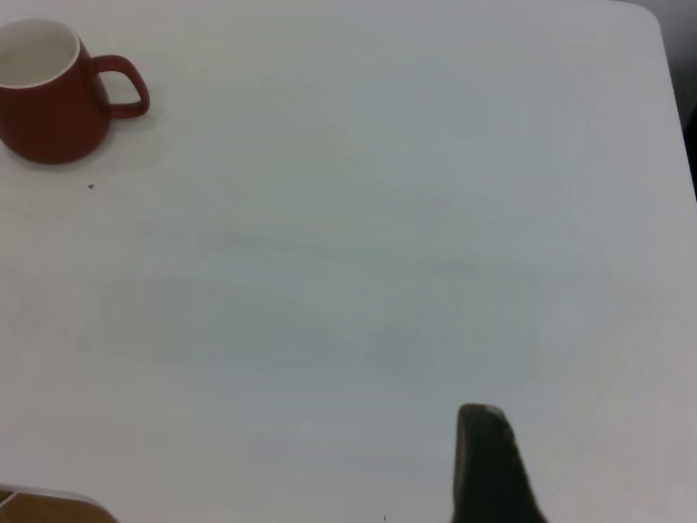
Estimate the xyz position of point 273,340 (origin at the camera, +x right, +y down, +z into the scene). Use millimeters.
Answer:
(-55, 58, 492)

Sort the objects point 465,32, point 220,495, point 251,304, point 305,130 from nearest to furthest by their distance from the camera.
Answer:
point 220,495 < point 251,304 < point 305,130 < point 465,32

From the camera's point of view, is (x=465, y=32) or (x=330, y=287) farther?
(x=465, y=32)

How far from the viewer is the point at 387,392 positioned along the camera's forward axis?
1.569 ft

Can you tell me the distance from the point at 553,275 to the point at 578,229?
2.01 inches

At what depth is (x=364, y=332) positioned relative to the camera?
0.499 meters

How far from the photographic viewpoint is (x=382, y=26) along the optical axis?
64.9 cm

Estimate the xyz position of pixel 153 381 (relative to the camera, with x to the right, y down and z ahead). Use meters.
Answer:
(-0.137, 0.084, 0.473)

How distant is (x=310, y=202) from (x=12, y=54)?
24.8 centimetres

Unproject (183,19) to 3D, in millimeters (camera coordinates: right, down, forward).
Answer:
(-154, -227, 637)

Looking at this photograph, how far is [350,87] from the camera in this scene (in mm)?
610

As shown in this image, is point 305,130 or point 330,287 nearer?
point 330,287

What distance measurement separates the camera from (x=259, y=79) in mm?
608

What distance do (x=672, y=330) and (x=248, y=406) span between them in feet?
1.050

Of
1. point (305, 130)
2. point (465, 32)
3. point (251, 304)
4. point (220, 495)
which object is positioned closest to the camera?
point (220, 495)

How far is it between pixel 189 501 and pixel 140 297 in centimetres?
15.3

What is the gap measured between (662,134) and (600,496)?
327 mm

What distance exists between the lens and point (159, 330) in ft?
1.612

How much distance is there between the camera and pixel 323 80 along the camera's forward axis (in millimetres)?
612

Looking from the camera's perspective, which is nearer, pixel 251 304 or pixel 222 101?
pixel 251 304

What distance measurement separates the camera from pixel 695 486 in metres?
0.458

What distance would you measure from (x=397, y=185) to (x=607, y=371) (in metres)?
0.215

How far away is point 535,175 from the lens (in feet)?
1.884
